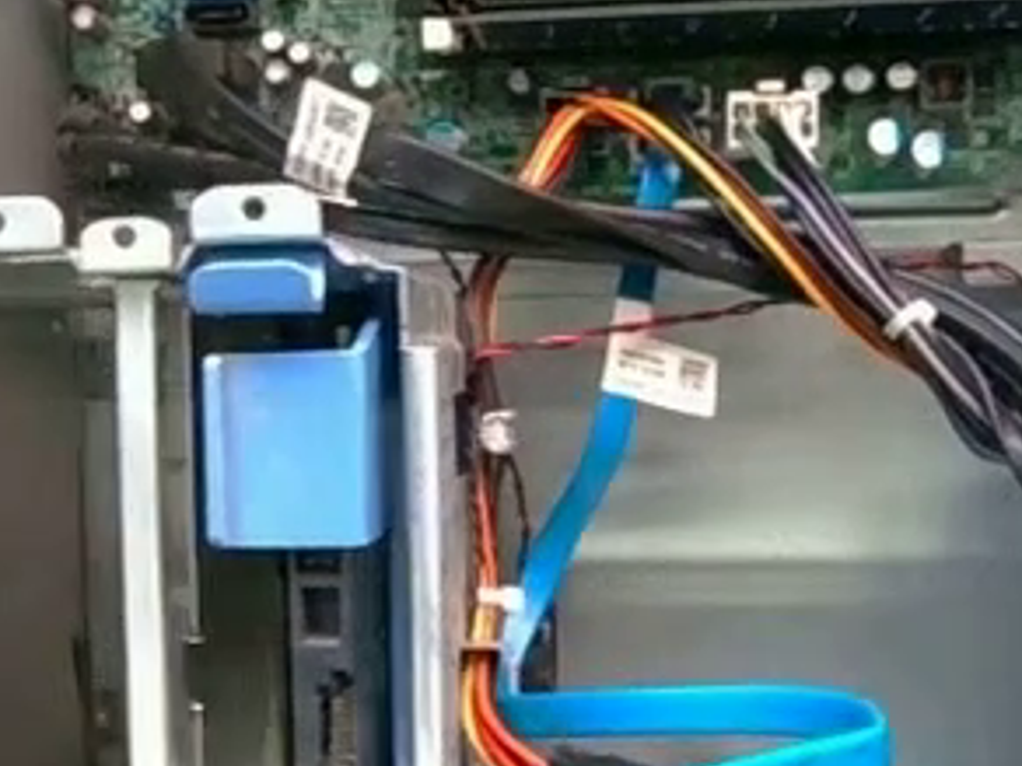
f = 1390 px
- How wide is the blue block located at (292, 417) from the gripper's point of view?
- about 2.3 cm
